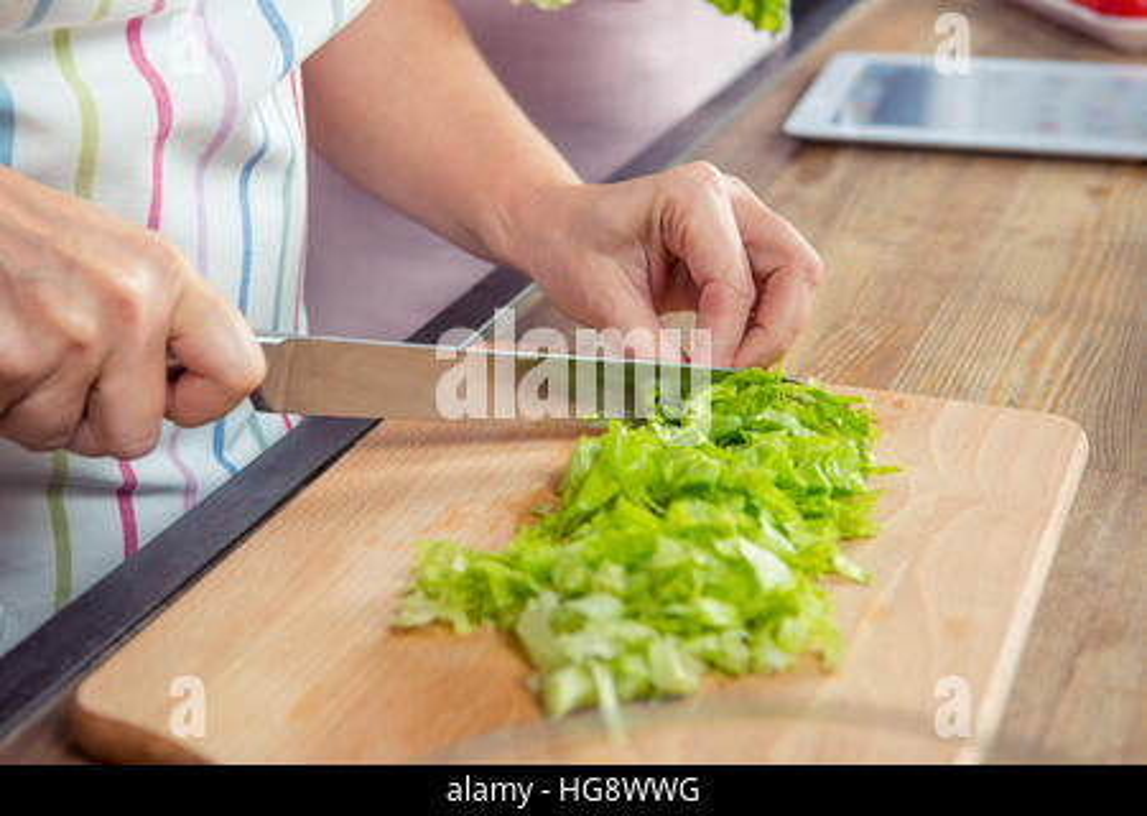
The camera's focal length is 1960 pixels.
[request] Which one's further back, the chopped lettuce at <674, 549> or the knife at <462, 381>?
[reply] knife
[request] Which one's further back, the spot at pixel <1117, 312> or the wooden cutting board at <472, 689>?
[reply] spot at pixel <1117, 312>
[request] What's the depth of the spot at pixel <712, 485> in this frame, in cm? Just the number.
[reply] 75.9
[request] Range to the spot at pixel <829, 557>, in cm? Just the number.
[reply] 74.6
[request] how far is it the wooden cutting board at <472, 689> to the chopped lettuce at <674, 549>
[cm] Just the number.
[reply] 8.8
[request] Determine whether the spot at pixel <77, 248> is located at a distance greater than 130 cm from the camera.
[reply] no
